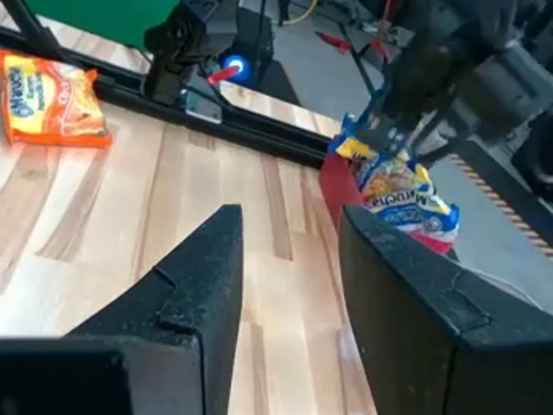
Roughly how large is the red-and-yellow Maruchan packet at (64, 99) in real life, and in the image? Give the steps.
Physical size ≈ 10.1 cm
Opposite edges: (2, 96), (98, 101)
Size in pixels = sqrt((98 - 2)^2 + (101 - 96)^2) = 96 px
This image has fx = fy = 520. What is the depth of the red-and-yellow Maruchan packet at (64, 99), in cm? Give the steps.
Depth = focal length * physical size / size in pixels = 520 * 10.1 / 96 = 54.7 cm
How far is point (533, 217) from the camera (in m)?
3.057
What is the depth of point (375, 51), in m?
4.432
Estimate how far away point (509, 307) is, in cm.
6.4
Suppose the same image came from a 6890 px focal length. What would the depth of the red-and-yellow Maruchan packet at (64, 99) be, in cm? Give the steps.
Depth = focal length * physical size / size in pixels = 6890 * 10.1 / 96 = 724.9 cm
